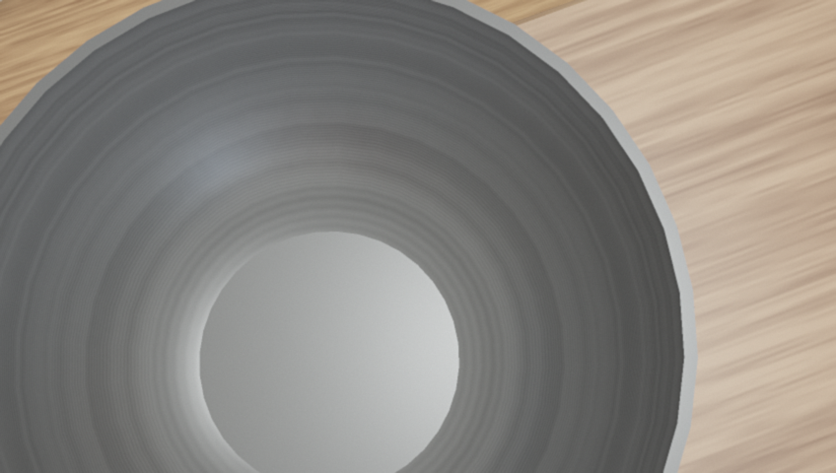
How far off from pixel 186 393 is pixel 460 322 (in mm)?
77

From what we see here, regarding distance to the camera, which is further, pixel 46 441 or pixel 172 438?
pixel 172 438

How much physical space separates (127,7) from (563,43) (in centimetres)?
98.7

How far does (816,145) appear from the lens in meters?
0.37

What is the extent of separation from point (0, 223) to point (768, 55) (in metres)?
0.21

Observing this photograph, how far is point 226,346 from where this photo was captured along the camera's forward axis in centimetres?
35.9

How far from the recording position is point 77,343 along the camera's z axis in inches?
13.45

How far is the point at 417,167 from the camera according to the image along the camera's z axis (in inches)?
14.03

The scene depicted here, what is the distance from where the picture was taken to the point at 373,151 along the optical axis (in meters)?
0.36

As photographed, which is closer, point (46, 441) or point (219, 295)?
point (46, 441)

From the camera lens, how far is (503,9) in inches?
50.67

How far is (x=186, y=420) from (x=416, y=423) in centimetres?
6.2

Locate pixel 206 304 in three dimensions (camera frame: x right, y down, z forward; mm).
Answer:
(-58, 19, 360)

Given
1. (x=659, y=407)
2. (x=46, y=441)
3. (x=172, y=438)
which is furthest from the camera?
(x=172, y=438)

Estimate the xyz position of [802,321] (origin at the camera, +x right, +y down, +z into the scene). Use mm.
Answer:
(106, 24, 362)

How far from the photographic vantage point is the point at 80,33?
128.8cm

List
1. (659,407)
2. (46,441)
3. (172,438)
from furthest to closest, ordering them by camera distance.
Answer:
(172,438) > (46,441) > (659,407)

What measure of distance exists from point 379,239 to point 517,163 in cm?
4.7

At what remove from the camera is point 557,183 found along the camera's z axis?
334 millimetres

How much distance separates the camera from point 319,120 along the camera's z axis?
1.157ft

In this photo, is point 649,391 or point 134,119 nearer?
point 649,391

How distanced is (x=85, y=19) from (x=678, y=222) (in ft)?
3.37

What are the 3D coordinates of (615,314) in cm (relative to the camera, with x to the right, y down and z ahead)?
(4.9, 2.0, 32.7)
